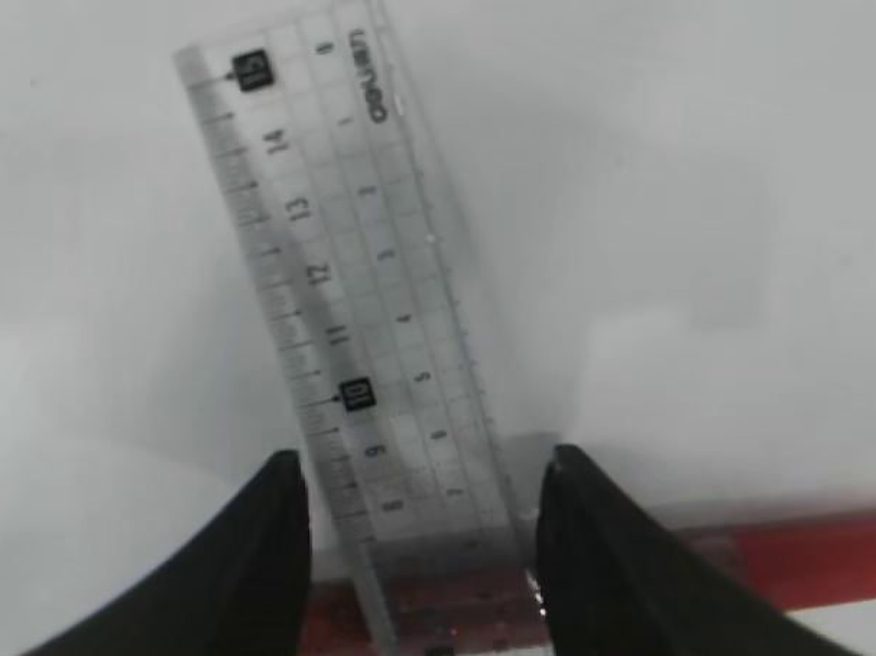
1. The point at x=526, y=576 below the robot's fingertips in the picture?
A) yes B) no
A
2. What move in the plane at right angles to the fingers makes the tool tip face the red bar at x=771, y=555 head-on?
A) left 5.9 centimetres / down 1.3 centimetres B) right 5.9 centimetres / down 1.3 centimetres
B
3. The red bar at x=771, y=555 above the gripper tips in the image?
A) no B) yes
A
